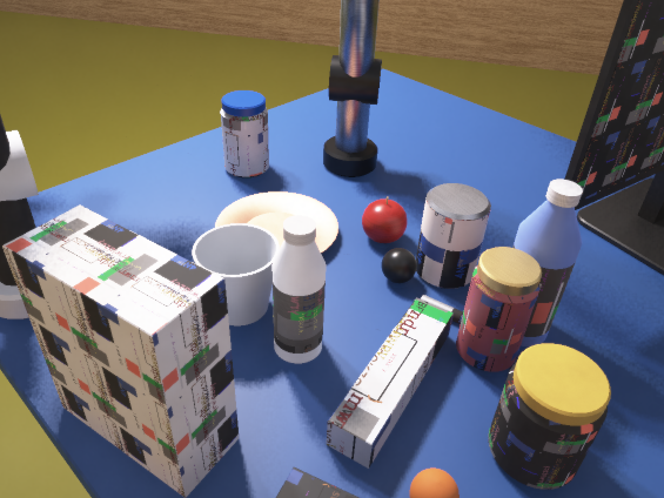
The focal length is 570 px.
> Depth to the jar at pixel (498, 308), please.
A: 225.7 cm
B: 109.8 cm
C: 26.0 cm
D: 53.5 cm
D
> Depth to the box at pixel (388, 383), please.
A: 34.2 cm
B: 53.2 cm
B
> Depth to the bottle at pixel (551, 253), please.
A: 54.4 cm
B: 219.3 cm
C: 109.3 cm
A
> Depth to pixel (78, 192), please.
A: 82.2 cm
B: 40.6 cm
A
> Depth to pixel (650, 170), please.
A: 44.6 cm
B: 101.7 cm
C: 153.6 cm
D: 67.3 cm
D
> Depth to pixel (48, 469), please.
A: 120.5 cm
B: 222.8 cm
A
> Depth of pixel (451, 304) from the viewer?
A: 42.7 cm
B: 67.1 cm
B
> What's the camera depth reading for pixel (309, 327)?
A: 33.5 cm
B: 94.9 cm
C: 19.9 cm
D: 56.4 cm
D
